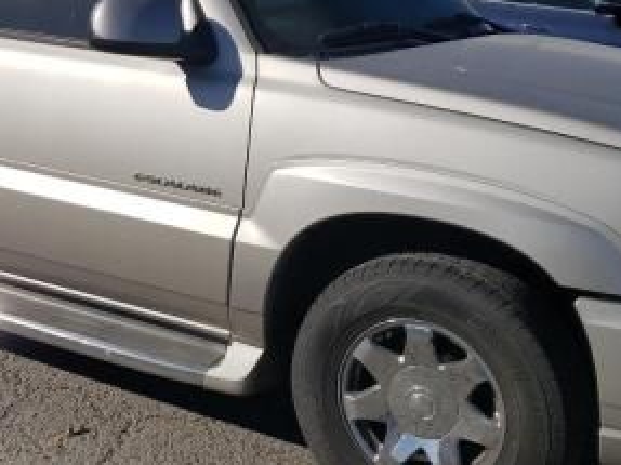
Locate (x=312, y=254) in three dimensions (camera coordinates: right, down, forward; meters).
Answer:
(0.01, 0.07, 3.38)

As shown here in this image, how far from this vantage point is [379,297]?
3115 millimetres

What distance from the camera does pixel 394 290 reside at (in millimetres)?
3091

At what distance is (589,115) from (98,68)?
5.05 feet

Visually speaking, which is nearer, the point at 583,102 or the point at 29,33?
the point at 583,102

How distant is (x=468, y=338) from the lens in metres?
3.01

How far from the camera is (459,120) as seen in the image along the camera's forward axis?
3.00 meters

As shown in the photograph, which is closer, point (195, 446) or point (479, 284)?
point (479, 284)

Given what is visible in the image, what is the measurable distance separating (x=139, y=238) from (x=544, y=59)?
4.70 ft

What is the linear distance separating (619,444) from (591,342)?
11.5 inches

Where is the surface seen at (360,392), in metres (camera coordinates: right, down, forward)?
(0.14, 0.47, 3.26)

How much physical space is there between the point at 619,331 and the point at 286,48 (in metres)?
1.30

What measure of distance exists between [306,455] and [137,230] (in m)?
0.95

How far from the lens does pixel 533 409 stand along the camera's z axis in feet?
9.67

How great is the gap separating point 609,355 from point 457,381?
43 cm

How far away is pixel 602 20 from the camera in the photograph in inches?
340

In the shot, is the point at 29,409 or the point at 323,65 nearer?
the point at 323,65

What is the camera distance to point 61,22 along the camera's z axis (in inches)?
145

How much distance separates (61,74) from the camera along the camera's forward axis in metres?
3.59

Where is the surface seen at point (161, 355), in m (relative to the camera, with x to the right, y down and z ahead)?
(-0.48, 0.39, 3.53)

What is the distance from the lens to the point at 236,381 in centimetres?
339
